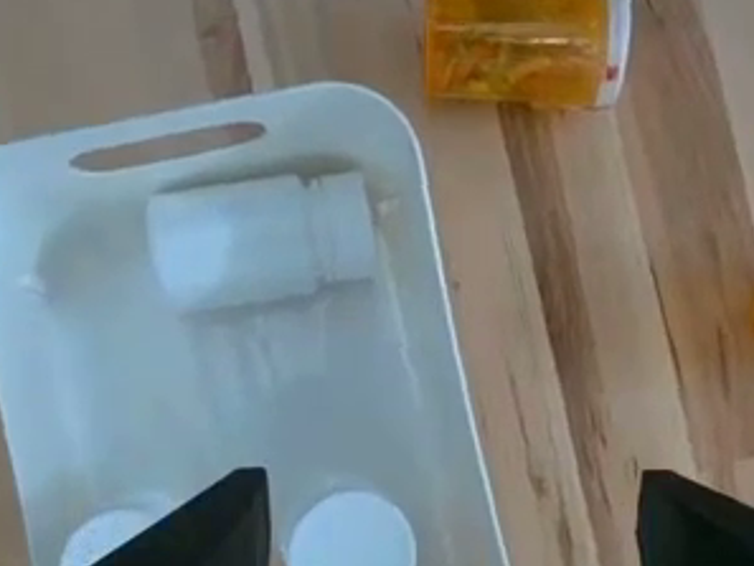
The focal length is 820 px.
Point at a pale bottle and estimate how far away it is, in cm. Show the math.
Pixel: (252, 237)
Opposite edges: (154, 258), (373, 225)
Apparent span = √((373 - 154)² + (258 - 225)²) = 221 px
Physical span ≈ 7.3 cm
Depth = focal length · physical span / apparent span = 820 · 7.3 / 221 = 27.1 cm
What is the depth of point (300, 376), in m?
0.304
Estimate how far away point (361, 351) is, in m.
0.306
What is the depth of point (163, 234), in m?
0.268
